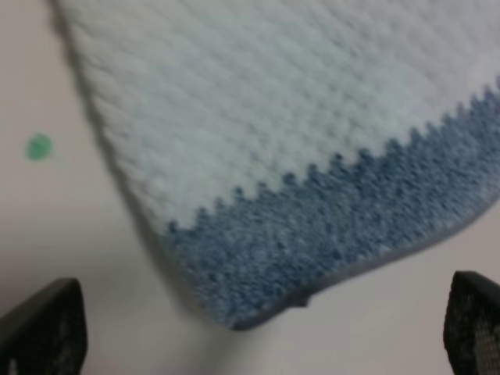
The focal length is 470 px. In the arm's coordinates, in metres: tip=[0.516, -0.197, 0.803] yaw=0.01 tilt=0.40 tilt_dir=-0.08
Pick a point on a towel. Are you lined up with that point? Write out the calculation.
Towel: pixel (301, 142)
Spot straight below the gripper: (206, 231)
Offset right in the image ~ 0.031 m
Offset up in the image ~ 0.029 m
Image right, in the arm's axes = (cos(yaw), sin(yaw)) = (cos(0.01), sin(0.01)) = (1.000, 0.010)
Image up, in the arm's axes = (-sin(yaw), cos(yaw)) = (-0.010, 1.000)
Move = offset right * image right + offset up * image up = 0.031 * (1.000, 0.010) + 0.029 * (-0.010, 1.000) = (0.031, 0.029) m
Target = tip + move = (0.516, -0.197) + (0.031, 0.029) = (0.547, -0.168) m
Length of the move = sqrt(0.031**2 + 0.029**2) = 0.042 m
Lined up (within 0.02 m)? 0.042 >= 0.02, so no
